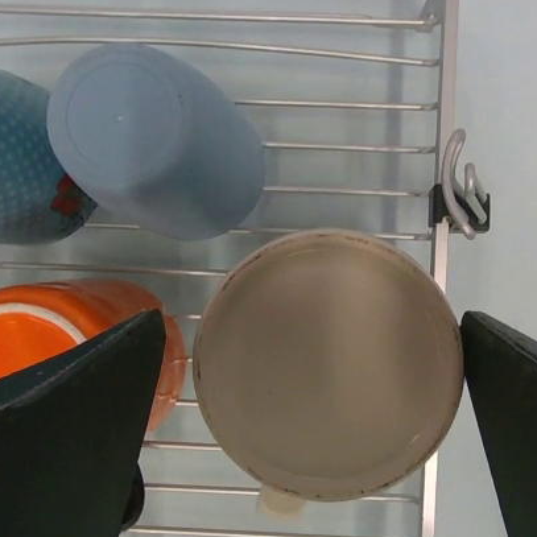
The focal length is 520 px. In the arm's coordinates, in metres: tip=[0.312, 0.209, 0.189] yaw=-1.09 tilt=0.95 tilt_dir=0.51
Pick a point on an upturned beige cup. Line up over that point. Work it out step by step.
Upturned beige cup: at (329, 366)
Spot straight below the gripper: (310, 321)
Gap right in the picture ≈ 0.006 m
Gap up in the picture ≈ -0.011 m
Picture right, in the arm's axes = (cos(yaw), sin(yaw)) = (cos(-1.09), sin(-1.09)) = (0.462, -0.887)
Picture up, in the arm's axes = (-sin(yaw), cos(yaw)) = (0.887, 0.462)
Move = gap right · picture right + gap up · picture up = 0.006 · (0.462, -0.887) + (-0.011) · (0.887, 0.462) = (-0.007, -0.010) m
New position = tip + move = (0.312, 0.209) + (-0.007, -0.010) = (0.305, 0.199) m
Length of the move = √((-0.007)² + (-0.010)²) = 0.012 m
Lined up before moving (within 0.02 m)? 0.012 < 0.02, so yes
